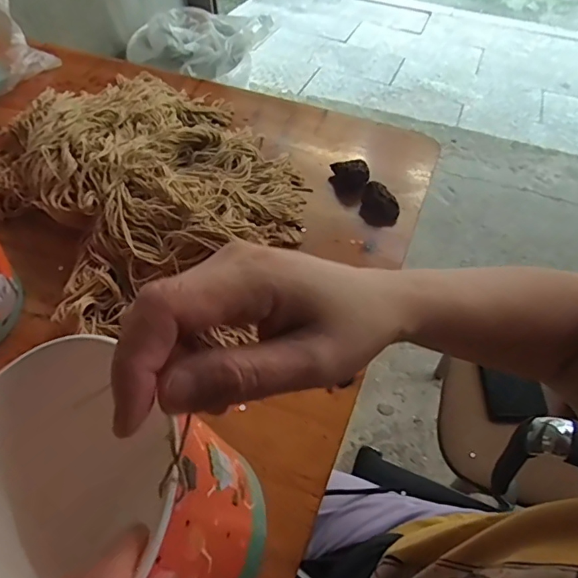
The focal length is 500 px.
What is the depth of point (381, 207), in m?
0.508
